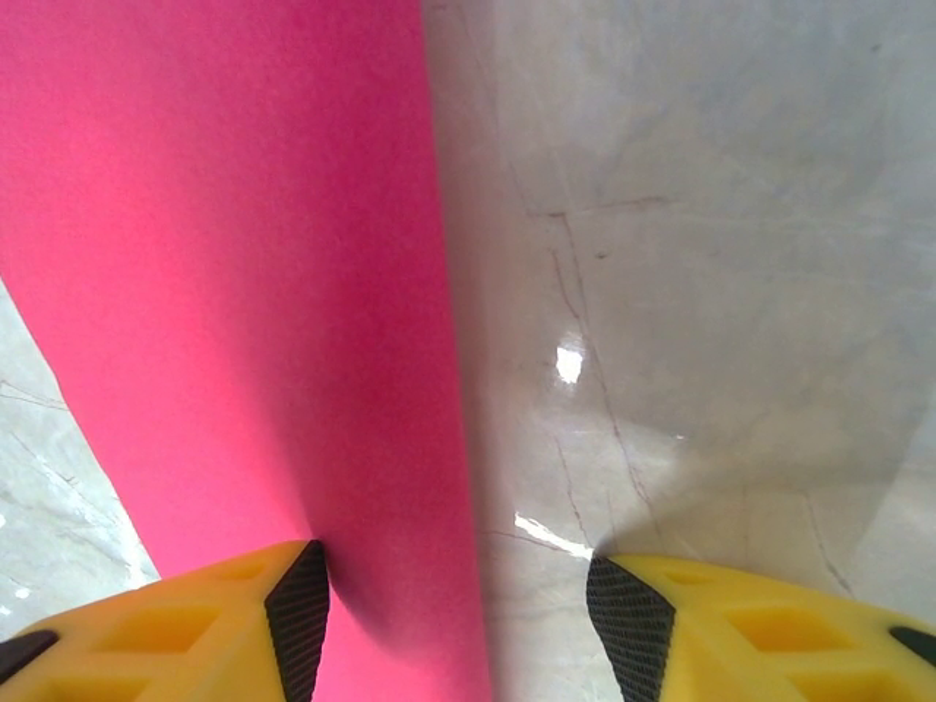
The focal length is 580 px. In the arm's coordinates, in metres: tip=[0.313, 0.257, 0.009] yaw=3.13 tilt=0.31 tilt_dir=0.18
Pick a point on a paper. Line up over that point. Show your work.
Paper: pixel (220, 293)
Where the gripper would land: (473, 559)
Offset right in the picture ≈ -0.038 m
Offset up in the picture ≈ 0.045 m
Picture right, in the arm's axes = (cos(yaw), sin(yaw)) = (cos(3.13), sin(3.13)) = (-1.000, 0.012)
Picture up, in the arm's axes = (-sin(yaw), cos(yaw)) = (-0.012, -1.000)
Move = offset right × picture right + offset up × picture up = -0.038 × (-1.000, 0.012) + 0.045 × (-0.012, -1.000) = (0.037, -0.045) m
Goal = tip + move = (0.313, 0.257) + (0.037, -0.045) = (0.350, 0.212) m
Length of the move = √(0.037² + (-0.045)²) = 0.058 m
Lined up to begin with (within 0.02 m)? 0.058 ≥ 0.02, so no
